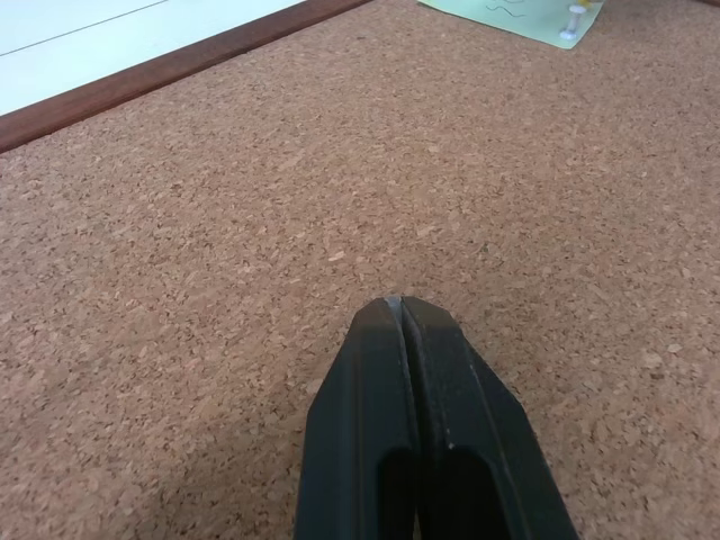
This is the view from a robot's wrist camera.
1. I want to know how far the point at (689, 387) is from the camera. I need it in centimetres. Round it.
10 centimetres
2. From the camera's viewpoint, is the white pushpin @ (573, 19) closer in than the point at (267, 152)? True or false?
False
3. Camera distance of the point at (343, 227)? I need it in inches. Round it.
5 inches
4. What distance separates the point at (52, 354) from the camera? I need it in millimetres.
103 millimetres
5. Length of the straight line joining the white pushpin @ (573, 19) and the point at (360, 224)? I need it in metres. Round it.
0.14 metres
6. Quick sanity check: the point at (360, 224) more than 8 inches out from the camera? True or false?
False
